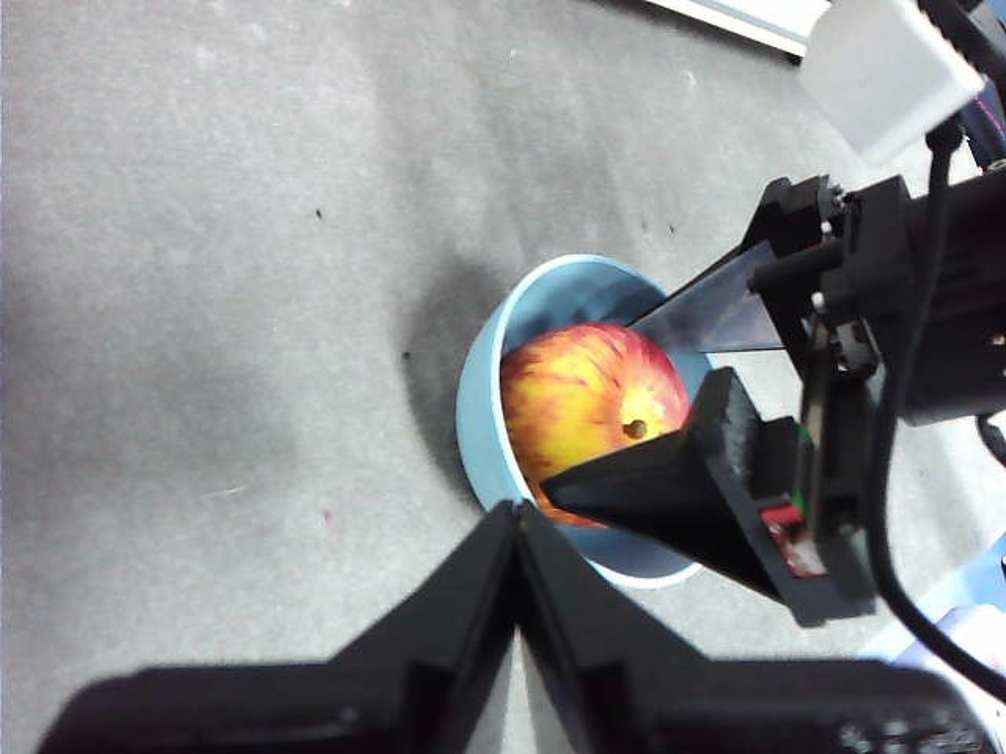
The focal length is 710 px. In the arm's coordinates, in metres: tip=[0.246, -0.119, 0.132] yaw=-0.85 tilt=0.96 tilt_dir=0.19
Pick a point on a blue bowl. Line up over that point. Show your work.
Blue bowl: pixel (574, 289)
Where the gripper would land: (276, 619)
Offset right in the image ≈ 0.084 m
Offset up in the image ≈ 0.121 m
Image right, in the arm's axes = (cos(yaw), sin(yaw)) = (cos(-0.85), sin(-0.85)) = (0.660, -0.751)
Image up, in the arm's axes = (-sin(yaw), cos(yaw)) = (0.751, 0.660)
Move = offset right × image right + offset up × image up = 0.084 × (0.660, -0.751) + 0.121 × (0.751, 0.660) = (0.146, 0.017) m
Target = tip + move = (0.246, -0.119) + (0.146, 0.017) = (0.392, -0.102) m
Length of the move = √(0.146² + 0.017²) = 0.147 m
Lined up to begin with (within 0.02 m)? 0.147 ≥ 0.02, so no
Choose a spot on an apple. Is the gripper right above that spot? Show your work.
Apple: pixel (591, 388)
Where the gripper would land: (276, 619)
Offset right in the image ≈ 0.073 m
Offset up in the image ≈ 0.069 m
Image right, in the arm's axes = (cos(yaw), sin(yaw)) = (cos(-0.85), sin(-0.85)) = (0.660, -0.751)
Image up, in the arm's axes = (-sin(yaw), cos(yaw)) = (0.751, 0.660)
Move = offset right × image right + offset up × image up = 0.073 × (0.660, -0.751) + 0.069 × (0.751, 0.660) = (0.100, -0.009) m
Target = tip + move = (0.246, -0.119) + (0.100, -0.009) = (0.346, -0.128) m
Length of the move = √(0.100² + (-0.009)²) = 0.100 m
Lined up (within 0.02 m)? 0.100 ≥ 0.02, so no
